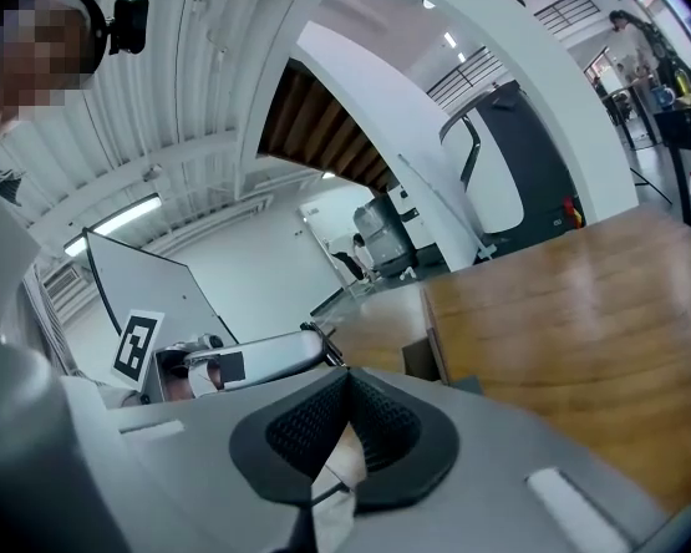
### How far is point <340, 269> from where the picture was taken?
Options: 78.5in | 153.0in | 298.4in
153.0in

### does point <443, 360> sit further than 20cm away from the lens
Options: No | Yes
No

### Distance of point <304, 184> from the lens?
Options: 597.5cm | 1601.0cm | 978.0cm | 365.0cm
365.0cm

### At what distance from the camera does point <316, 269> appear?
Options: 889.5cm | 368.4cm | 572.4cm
368.4cm

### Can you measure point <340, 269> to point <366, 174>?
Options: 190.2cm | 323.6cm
190.2cm

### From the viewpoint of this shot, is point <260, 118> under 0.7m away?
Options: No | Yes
No

